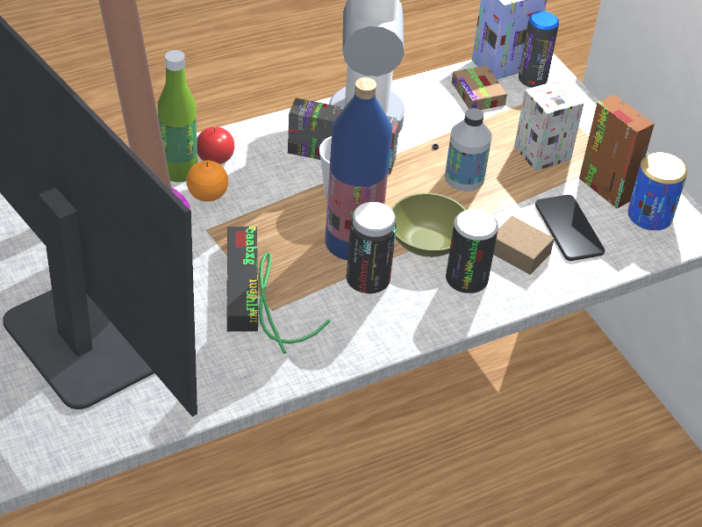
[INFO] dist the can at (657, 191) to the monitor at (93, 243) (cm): 90
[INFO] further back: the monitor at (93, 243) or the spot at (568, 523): spot at (568, 523)
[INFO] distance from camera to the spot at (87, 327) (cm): 192
